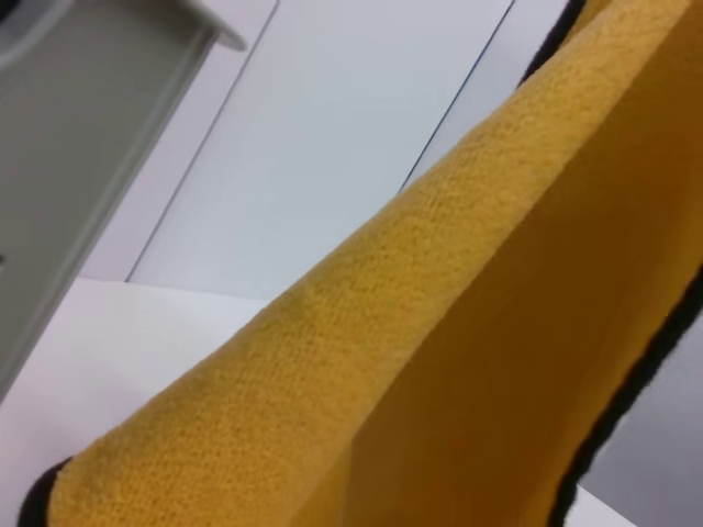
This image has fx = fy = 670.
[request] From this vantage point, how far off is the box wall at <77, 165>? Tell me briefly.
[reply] That's 15.6 centimeters.
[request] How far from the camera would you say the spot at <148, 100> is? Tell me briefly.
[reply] It's about 16.4 centimeters away.
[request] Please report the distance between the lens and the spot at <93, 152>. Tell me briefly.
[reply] Around 15.8 centimeters.
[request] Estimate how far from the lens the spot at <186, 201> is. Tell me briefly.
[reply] I'd say 58.7 centimeters.
